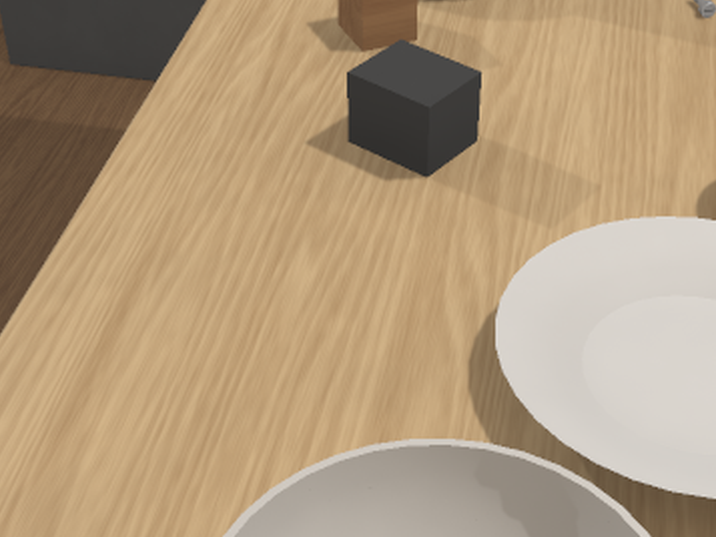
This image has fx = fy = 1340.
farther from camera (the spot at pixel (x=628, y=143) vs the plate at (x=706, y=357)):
the spot at pixel (x=628, y=143)
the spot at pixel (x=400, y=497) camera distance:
45 cm
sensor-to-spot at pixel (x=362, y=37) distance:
74 cm
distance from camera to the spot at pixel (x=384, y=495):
45 cm
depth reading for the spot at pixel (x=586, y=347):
54 cm
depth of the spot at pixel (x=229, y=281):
58 cm
